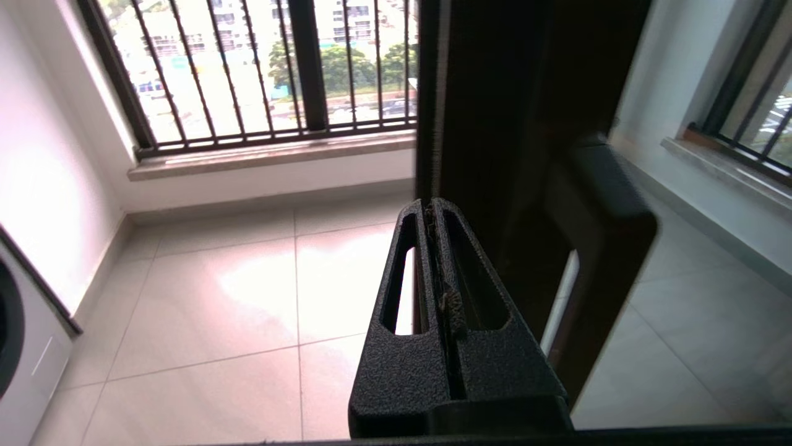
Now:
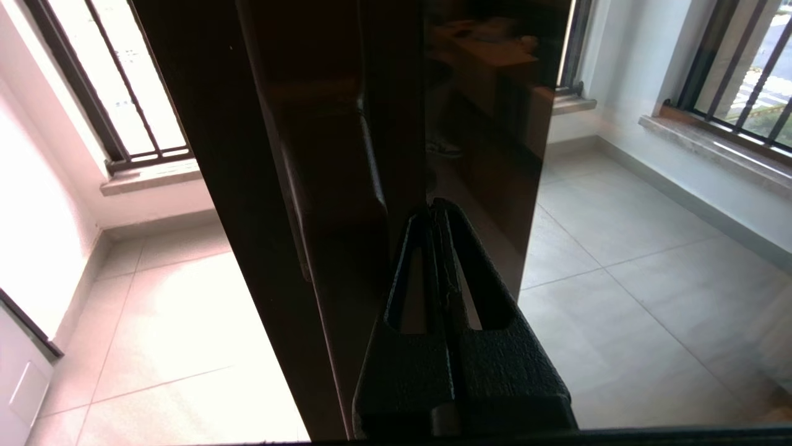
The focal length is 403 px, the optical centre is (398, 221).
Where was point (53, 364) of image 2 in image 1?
[73, 340]
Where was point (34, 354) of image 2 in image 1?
[57, 329]
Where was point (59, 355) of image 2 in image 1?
[79, 332]
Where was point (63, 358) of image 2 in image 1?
[82, 335]
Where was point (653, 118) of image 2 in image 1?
[676, 140]
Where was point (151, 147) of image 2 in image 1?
[178, 137]
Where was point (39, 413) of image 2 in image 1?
[58, 385]
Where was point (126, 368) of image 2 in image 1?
[140, 349]
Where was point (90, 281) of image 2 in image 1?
[111, 263]
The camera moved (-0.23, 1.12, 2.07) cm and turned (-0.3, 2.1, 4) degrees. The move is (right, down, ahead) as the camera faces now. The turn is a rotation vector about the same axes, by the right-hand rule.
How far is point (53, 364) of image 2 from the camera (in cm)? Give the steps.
Same point in image 1: (73, 340)
Lens distortion: small
Without the rotation = (73, 340) rotated by (0.3, -2.1, -4) degrees = (58, 365)
Parallax in x = 58 - 53 = 5 px, too small to triangulate
Depth by eye: about 121.1 cm
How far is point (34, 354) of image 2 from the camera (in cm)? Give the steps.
Same point in image 1: (57, 329)
Lens distortion: small
Without the rotation = (57, 329) rotated by (0.3, -2.1, -4) degrees = (40, 355)
Parallax in x = 40 - 34 = 6 px, too small to triangulate
Depth by eye: about 112.4 cm
